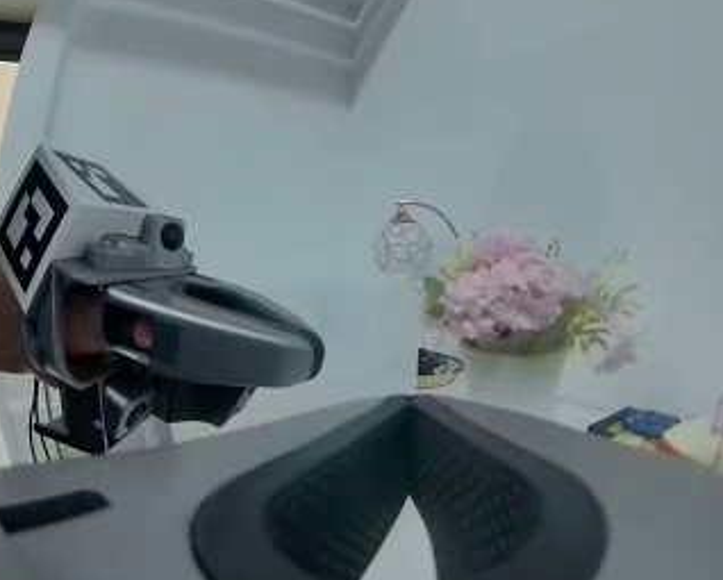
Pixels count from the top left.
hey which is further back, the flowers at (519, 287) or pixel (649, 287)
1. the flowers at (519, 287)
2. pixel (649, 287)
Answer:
2
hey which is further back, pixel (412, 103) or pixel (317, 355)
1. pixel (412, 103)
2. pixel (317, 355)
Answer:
1
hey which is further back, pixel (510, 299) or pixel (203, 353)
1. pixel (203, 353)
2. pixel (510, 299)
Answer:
2
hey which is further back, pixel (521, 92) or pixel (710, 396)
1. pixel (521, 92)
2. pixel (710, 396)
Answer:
1
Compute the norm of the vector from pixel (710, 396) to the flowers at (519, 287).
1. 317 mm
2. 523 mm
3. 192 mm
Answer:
2
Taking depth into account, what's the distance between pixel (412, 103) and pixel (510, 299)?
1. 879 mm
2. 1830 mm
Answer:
1
